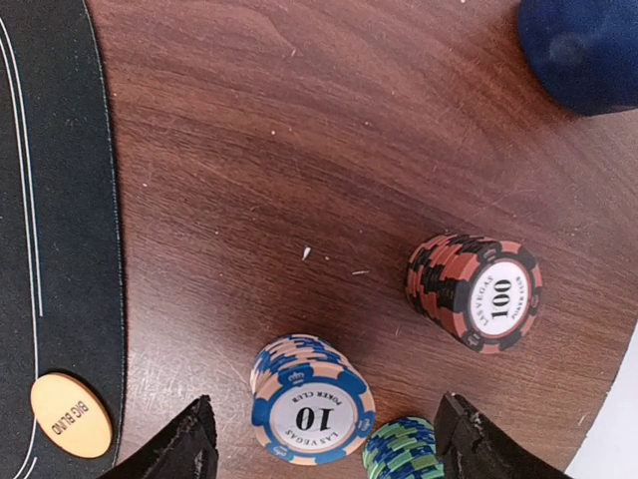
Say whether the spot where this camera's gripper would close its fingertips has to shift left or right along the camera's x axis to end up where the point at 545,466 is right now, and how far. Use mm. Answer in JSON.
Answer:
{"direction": "right", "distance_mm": 45}

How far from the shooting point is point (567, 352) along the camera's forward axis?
159mm

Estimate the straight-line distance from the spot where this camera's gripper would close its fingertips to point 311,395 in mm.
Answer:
9

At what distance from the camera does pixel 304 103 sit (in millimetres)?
130

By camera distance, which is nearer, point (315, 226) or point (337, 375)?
point (337, 375)

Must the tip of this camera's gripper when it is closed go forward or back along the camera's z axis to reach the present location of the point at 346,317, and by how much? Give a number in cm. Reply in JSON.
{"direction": "forward", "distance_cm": 4.6}

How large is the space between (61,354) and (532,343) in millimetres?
239

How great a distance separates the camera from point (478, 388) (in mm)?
150

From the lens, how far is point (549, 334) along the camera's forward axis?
155 millimetres

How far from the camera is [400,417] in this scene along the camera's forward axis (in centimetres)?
14.5

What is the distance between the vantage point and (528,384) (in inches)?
6.14

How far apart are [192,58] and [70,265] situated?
0.338ft

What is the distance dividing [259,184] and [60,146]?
0.307ft

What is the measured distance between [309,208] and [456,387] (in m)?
0.11

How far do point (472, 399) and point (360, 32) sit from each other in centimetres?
18.6

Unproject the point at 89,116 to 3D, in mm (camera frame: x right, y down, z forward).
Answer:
(-100, -52, 114)

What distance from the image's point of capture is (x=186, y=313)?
0.421ft

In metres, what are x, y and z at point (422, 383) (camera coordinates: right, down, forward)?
(0.046, 0.069, 0.145)

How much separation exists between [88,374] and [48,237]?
6.5 cm

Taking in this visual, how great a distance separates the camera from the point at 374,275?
138 mm

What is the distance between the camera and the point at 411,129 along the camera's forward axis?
136 millimetres

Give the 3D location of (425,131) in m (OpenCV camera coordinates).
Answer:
(0.044, -0.046, 0.137)

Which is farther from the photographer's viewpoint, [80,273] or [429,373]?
[429,373]

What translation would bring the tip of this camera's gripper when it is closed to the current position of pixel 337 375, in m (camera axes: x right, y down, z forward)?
(0.002, -0.013, 0.004)
